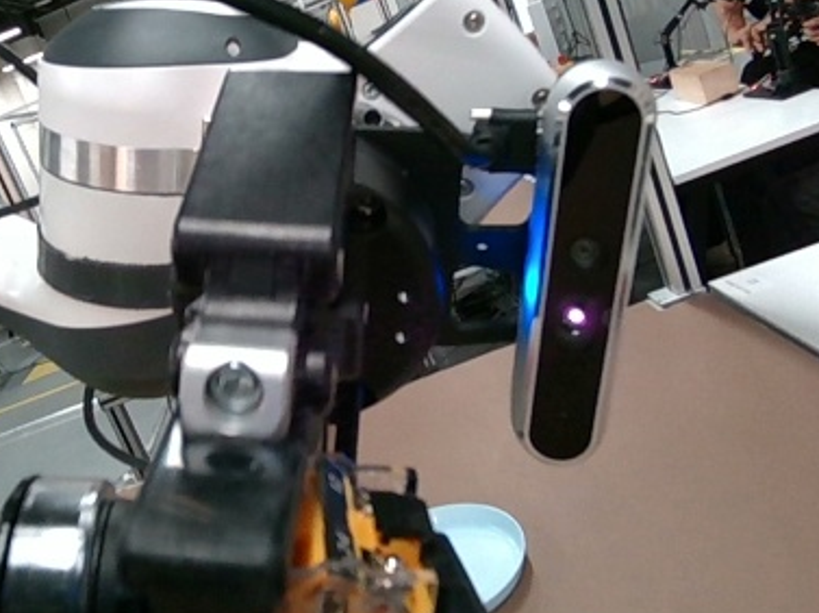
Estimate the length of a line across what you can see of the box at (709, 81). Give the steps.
Physical size ≈ 19.3 cm
Opposite edges: (673, 86), (737, 78)
Size in the image = √((737 − 673)² + (86 − 78)²) = 64 px
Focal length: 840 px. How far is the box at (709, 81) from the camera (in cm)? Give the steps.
Distance from the camera = focal length × physical size / size in the image = 840 × 19.3 / 64 = 253.3 cm
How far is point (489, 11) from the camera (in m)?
0.225
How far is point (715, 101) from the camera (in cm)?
246.8
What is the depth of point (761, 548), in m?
0.707
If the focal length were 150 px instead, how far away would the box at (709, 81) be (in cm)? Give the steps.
Distance from the camera = focal length × physical size / size in the image = 150 × 19.3 / 64 = 45.2 cm
